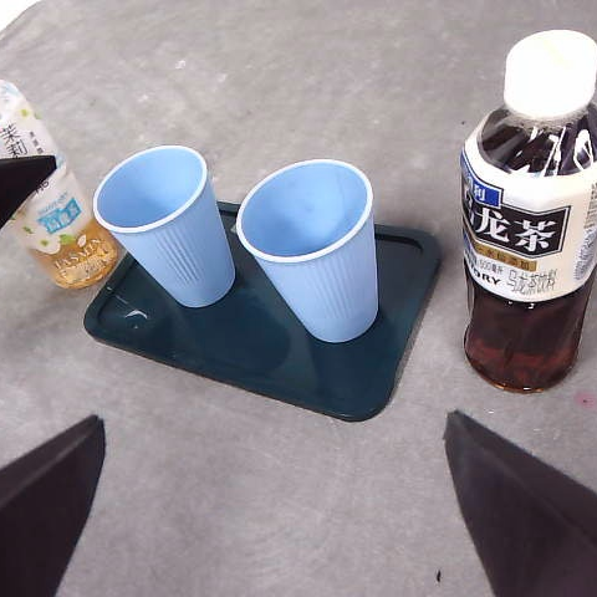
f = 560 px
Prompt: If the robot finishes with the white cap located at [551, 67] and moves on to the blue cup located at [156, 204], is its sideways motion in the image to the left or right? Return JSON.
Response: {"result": "left"}

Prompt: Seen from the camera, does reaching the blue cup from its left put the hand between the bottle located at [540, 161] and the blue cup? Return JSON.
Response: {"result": "no"}

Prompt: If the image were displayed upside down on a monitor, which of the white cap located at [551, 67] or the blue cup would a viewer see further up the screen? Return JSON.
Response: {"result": "the blue cup"}

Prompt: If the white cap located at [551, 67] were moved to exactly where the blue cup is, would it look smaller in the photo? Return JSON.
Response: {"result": "yes"}

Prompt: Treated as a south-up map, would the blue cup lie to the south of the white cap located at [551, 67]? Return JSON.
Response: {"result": "no"}

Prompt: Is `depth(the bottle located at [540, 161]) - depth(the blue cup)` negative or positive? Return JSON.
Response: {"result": "negative"}

